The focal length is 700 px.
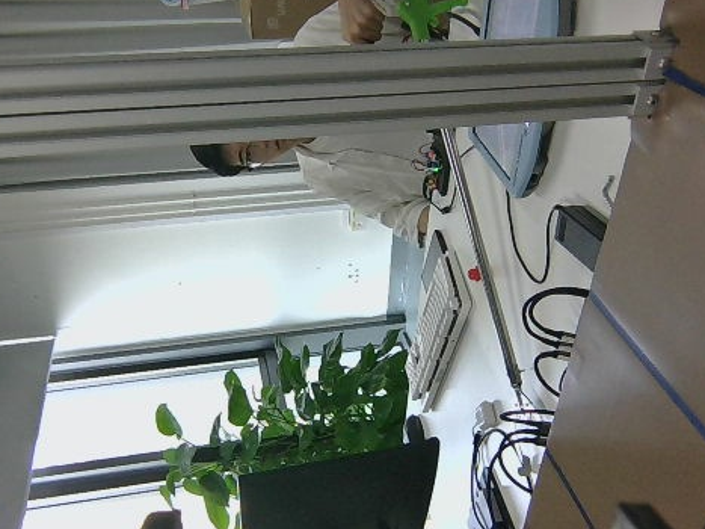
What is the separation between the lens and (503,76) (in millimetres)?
543

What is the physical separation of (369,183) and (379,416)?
5.136 ft

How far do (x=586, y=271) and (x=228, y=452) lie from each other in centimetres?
249.3

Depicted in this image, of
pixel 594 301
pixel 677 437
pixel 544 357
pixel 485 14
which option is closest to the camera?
pixel 677 437

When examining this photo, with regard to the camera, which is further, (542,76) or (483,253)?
(483,253)

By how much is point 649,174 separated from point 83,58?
46.9 cm

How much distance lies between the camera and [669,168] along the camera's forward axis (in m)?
0.59

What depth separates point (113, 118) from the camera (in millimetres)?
491

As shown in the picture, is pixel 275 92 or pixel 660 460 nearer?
pixel 275 92

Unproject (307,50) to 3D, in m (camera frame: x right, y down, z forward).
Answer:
(-0.033, -0.156, 0.513)

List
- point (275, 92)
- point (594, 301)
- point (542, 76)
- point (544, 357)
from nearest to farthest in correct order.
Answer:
point (275, 92)
point (542, 76)
point (594, 301)
point (544, 357)

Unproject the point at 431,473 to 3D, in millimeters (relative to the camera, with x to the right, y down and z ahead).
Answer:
(126, 337, 1130)

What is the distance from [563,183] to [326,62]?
1.637 ft

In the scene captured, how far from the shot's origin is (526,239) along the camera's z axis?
1037mm

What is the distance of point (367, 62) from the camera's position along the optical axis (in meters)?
0.52

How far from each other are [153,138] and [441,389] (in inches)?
43.58

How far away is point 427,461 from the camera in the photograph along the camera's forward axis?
1.11m

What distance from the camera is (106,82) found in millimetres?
481

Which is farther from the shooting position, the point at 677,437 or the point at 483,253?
the point at 483,253

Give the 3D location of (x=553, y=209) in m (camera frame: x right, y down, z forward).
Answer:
(0.261, -0.072, 0.919)

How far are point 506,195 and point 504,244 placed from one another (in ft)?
0.26

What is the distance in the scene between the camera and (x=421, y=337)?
1.49m

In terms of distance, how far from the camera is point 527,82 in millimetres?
549
